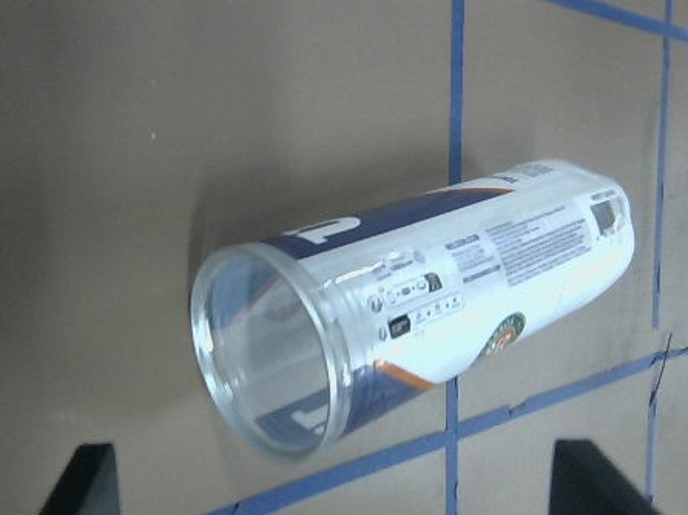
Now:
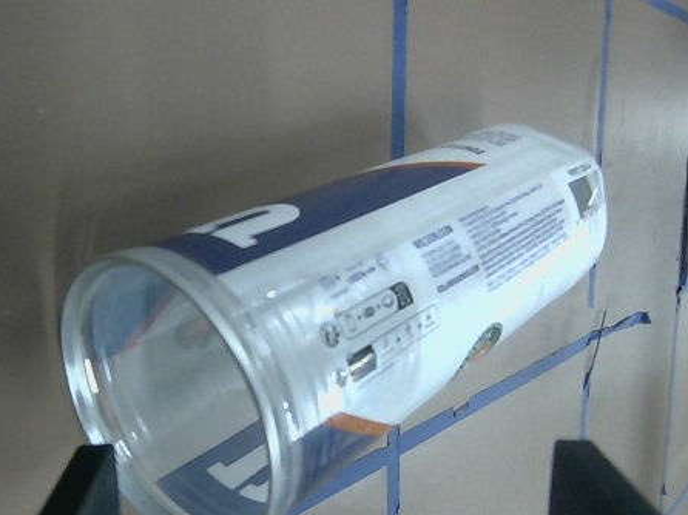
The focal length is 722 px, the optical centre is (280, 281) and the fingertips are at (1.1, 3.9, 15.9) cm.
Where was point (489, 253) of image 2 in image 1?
[510, 257]
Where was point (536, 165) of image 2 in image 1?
[560, 191]
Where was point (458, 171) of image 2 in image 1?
[490, 195]
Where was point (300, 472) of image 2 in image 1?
[350, 405]
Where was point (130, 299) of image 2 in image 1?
[239, 282]
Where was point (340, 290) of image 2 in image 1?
[384, 274]
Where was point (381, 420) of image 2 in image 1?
[415, 372]
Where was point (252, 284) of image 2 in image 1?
[322, 267]
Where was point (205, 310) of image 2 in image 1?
[290, 283]
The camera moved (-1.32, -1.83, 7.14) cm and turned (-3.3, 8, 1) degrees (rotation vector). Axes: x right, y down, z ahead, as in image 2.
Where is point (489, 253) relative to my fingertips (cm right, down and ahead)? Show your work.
In image 1: (510, 257)
Lens distortion: small
With the camera's turn undone = (510, 257) rotated by (3.3, -8, -1) degrees = (403, 214)
Shift in x = 403 - 489 = -86 px
Pixels from centre = 403 - 280 = 123 px
Depth = (focal length * move right - pixels from centre * move ahead) / shift = (722 * (-1.32) - 123 * 7.14) / (-86) = (-953.04 - 878.22) / (-86) = -1831.26 / (-86) = 21.3 cm
Right of the camera = (x - centre x) * depth / focal length = (489 - 280) * 21.3 / 722 = 6.2 cm
Down from the camera = (y - centre y) * depth / focal length = (253 - 281) * 21.3 / 722 = -0.8 cm
From the fingertips = (right, down, depth) - fingertips = (6.2, -0.8, 21.3) - (1.1, 3.9, 15.9) = (5.1, -4.7, 5.4) cm
Is that point where the fingertips would close? no
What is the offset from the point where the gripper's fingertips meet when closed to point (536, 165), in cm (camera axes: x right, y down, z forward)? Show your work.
In image 1: (560, 191)
Lens distortion: small
With the camera's turn undone = (560, 191) rotated by (3.3, -8, -1) degrees = (449, 149)
Shift in x = 449 - 536 = -87 px
Pixels from centre = 449 - 280 = 169 px
Depth = (focal length * move right - pixels from centre * move ahead) / shift = (722 * (-1.32) - 169 * 7.14) / (-87) = (-953.04 - 1206.66) / (-87) = -2159.7 / (-87) = 24.8 cm
Right of the camera = (x - centre x) * depth / focal length = (536 - 280) * 24.8 / 722 = 8.8 cm
Down from the camera = (y - centre y) * depth / focal length = (165 - 281) * 24.8 / 722 = -4.0 cm
From the fingertips = (right, down, depth) - fingertips = (8.8, -4.0, 24.8) - (1.1, 3.9, 15.9) = (7.7, -7.9, 8.9) cm
Is that point where the fingertips would close? no
